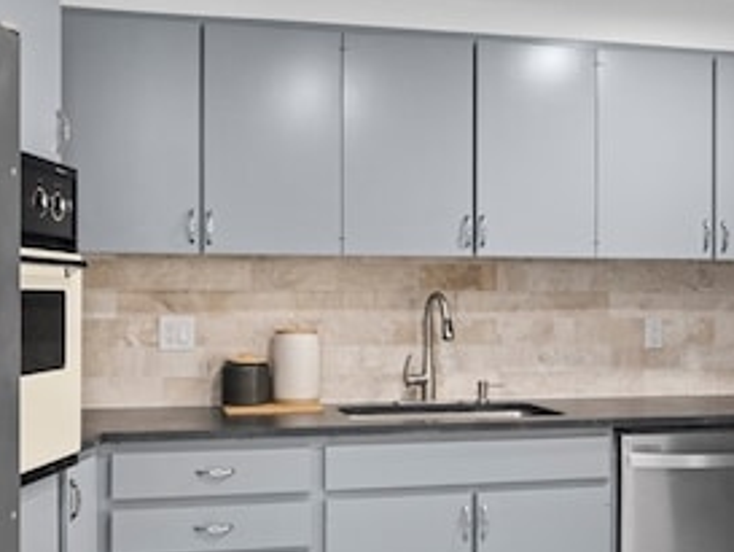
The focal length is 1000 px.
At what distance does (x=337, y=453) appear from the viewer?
3.00 metres

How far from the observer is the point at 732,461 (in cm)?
324

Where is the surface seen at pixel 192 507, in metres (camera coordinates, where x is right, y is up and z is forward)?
(-0.51, -0.68, 2.89)

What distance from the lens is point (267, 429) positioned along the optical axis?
9.64ft

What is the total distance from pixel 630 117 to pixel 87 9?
73.7 inches

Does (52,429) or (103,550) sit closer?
(52,429)

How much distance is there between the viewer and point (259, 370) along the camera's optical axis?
342 cm

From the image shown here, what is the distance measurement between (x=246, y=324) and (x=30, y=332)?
1364 mm

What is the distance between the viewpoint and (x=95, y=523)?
2.78 metres

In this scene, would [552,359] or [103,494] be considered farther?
[552,359]

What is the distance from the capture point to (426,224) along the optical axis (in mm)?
3391

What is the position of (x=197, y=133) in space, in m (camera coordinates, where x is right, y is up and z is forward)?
(-0.54, 0.45, 3.23)

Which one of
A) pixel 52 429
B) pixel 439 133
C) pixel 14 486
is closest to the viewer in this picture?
pixel 14 486

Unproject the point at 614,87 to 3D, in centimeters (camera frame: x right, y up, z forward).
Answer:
(88, 66, 357)

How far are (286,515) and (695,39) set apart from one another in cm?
224

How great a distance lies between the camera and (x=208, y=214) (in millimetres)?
3225

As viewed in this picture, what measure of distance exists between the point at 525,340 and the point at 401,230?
2.55 feet

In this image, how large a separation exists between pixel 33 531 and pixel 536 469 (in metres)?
1.54

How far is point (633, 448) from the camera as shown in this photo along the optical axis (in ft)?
10.5

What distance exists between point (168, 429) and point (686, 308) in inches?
85.5

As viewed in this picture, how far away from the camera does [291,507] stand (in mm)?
2956

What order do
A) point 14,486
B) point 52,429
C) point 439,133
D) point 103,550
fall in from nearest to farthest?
point 14,486
point 52,429
point 103,550
point 439,133

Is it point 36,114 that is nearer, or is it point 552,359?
point 36,114
